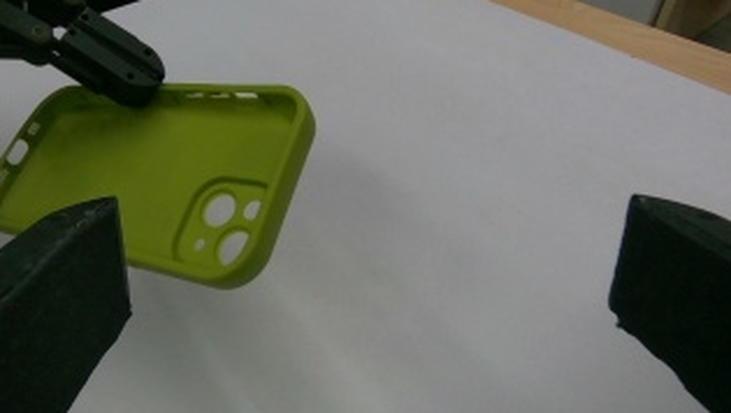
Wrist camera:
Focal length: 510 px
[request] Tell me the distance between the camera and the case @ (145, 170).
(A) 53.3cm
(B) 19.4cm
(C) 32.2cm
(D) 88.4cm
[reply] (B) 19.4cm
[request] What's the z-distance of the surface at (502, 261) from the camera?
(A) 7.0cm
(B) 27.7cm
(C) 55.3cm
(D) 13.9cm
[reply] (B) 27.7cm
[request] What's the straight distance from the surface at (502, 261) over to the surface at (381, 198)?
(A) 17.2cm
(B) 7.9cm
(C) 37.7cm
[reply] (B) 7.9cm
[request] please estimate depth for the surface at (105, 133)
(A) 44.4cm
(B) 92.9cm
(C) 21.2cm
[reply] (C) 21.2cm
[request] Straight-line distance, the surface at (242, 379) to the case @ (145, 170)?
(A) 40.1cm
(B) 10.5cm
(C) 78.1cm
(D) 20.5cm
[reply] (B) 10.5cm
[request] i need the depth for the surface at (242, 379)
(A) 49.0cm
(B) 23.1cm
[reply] (B) 23.1cm
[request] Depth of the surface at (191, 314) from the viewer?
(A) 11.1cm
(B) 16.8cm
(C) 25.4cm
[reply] (C) 25.4cm
